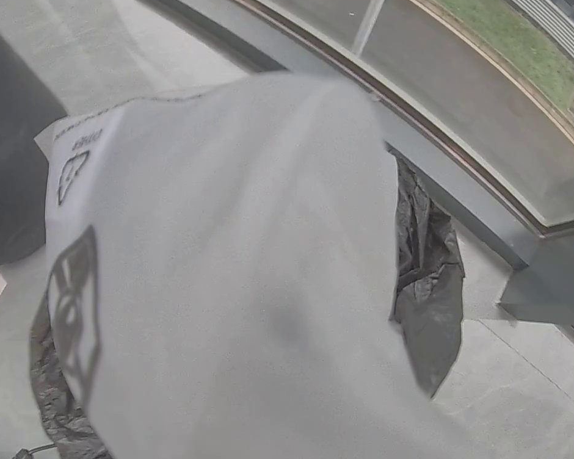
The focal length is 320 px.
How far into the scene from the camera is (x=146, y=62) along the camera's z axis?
521 mm

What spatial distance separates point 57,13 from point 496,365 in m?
1.16

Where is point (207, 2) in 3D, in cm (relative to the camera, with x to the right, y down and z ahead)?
(-15.5, -41.5, 50.2)

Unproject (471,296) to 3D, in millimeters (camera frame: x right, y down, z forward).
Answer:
(323, 121, 496)

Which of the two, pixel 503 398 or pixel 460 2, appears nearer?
pixel 460 2

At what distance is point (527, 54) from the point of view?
28.4 centimetres

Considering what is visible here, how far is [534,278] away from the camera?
1.434 feet

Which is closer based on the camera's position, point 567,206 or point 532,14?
point 532,14

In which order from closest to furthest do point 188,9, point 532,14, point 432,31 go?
1. point 532,14
2. point 432,31
3. point 188,9

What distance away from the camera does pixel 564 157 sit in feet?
1.13

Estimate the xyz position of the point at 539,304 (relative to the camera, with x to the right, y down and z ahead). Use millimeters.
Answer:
(391, 120, 396)

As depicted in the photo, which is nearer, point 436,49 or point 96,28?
point 436,49

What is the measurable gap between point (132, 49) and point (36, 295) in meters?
0.46

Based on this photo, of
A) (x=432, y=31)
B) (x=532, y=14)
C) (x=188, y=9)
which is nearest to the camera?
(x=532, y=14)

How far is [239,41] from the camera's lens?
50.2 centimetres

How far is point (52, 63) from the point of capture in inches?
20.13

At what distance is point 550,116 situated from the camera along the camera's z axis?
320 millimetres

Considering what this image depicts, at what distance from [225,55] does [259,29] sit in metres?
0.08

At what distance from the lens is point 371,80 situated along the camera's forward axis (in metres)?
0.48

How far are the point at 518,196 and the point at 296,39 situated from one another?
1.558ft

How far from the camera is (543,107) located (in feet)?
1.05

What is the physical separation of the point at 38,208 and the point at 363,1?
540mm

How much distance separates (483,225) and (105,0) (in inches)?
34.57
